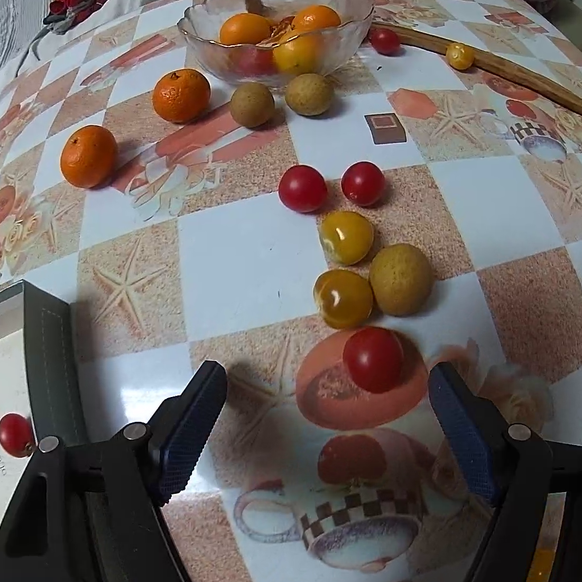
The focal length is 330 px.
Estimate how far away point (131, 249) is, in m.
0.145
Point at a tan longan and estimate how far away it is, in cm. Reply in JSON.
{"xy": [400, 278], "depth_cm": 11.6}
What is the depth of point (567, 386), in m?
0.121
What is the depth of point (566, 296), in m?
0.137
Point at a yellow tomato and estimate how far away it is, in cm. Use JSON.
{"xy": [460, 56], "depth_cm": 18.6}
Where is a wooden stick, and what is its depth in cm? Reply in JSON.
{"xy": [562, 92], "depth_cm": 18.8}
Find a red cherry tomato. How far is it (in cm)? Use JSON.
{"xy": [372, 359], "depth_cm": 11.1}
